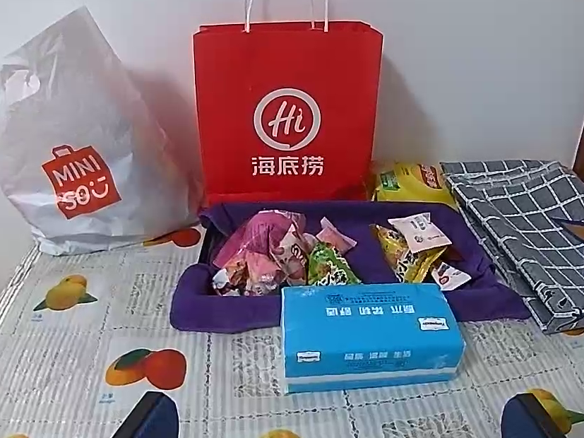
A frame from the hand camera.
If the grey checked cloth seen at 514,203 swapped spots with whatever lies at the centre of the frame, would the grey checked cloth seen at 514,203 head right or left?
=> left
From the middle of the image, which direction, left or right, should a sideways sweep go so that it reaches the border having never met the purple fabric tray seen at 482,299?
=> left
